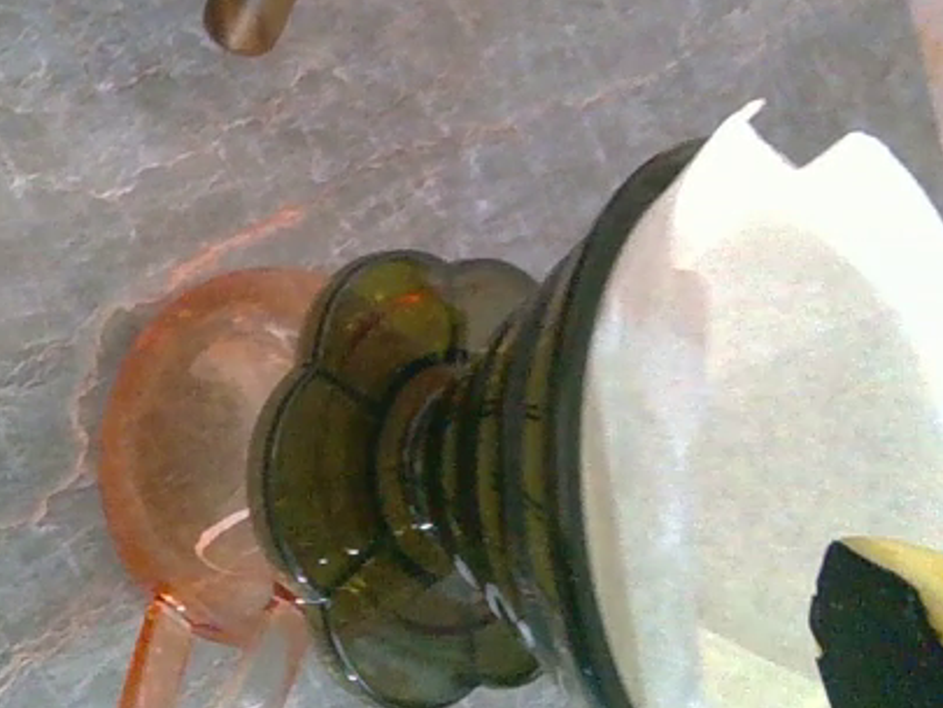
Suppose a laser rangefinder on the camera measures both. Which reflection returns sooner, the coffee filter near (802, 411) or the green dripper near (406, 480)?
Answer:
The coffee filter.
With equal real widths, which would appear narrower in the image: the green dripper near (406, 480) or the coffee filter near (802, 411)?
Answer:
The green dripper.
In a Ken Burns effect going from the coffee filter near (802, 411) to the green dripper near (406, 480), does the view drift right or left?
Answer:
Left.
Suppose the green dripper near (406, 480) stays put and the coffee filter near (802, 411) is blown away from it. Would the coffee filter near (802, 411) drift to the right in the photo?
Answer:
Yes.
